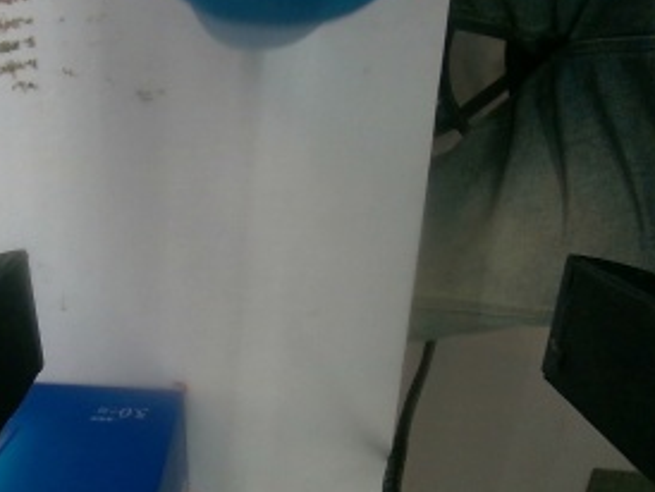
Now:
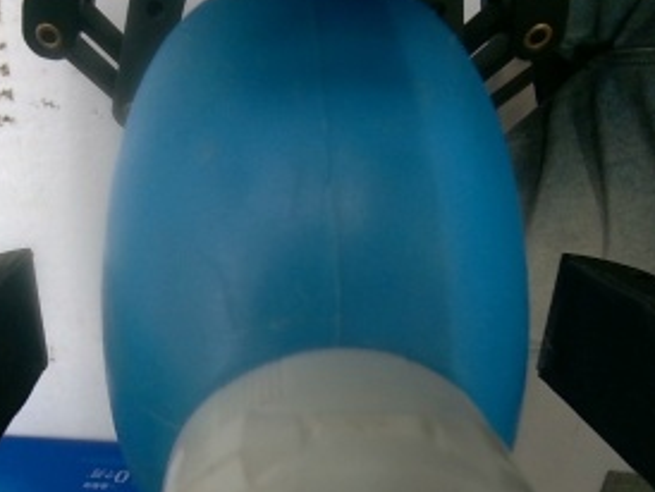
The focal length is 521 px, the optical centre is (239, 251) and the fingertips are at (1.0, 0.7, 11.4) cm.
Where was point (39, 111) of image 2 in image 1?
[59, 78]
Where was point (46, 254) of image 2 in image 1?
[62, 208]
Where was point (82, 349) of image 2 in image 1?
[91, 299]
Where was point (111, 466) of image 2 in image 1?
[115, 404]
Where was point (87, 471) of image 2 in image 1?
[93, 408]
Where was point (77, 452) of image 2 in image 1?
[84, 394]
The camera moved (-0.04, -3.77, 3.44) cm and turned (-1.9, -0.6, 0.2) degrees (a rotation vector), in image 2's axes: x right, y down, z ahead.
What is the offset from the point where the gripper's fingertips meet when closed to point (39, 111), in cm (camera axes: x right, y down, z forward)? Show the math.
Same point in image 1: (59, 78)
Lens distortion: small
With the camera's turn undone = (59, 78) rotated by (1.9, 0.6, -0.2) degrees = (62, 60)
Parallax in y = 60 - 111 = -51 px
Pixels from centre = 60 - 251 = -191 px
Depth = (focal length * move down - pixels from centre * move ahead) / parallax = (521 * (-3.77) - (-191) * 3.44) / (-51) = (-1964.17 - (-657.04)) / (-51) = -1307.13 / (-51) = 25.6 cm
Right of the camera = (x - centre x) * depth / focal length = (39 - 239) * 25.6 / 521 = -9.8 cm
Down from the camera = (y - centre y) * depth / focal length = (111 - 251) * 25.6 / 521 = -6.9 cm
From the fingertips = (right, down, depth) - fingertips = (-9.8, -6.9, 25.6) - (1.0, 0.7, 11.4) = (-10.8, -7.6, 14.2) cm
Is that point where the fingertips would close? no
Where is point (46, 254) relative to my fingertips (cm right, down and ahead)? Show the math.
Same point in image 1: (62, 208)
Lens distortion: small
With the camera's turn undone = (62, 208) rotated by (1.9, 0.6, -0.2) degrees = (67, 191)
Parallax in y = 191 - 254 = -63 px
Pixels from centre = 191 - 251 = -60 px
Depth = (focal length * move down - pixels from centre * move ahead) / parallax = (521 * (-3.77) - (-60) * 3.44) / (-63) = (-1964.17 - (-206.4)) / (-63) = -1757.77 / (-63) = 27.9 cm
Right of the camera = (x - centre x) * depth / focal length = (46 - 239) * 27.9 / 521 = -10.3 cm
Down from the camera = (y - centre y) * depth / focal length = (254 - 251) * 27.9 / 521 = 0.2 cm
From the fingertips = (right, down, depth) - fingertips = (-10.3, 0.2, 27.9) - (1.0, 0.7, 11.4) = (-11.3, -0.5, 16.5) cm
Is that point where the fingertips would close? no
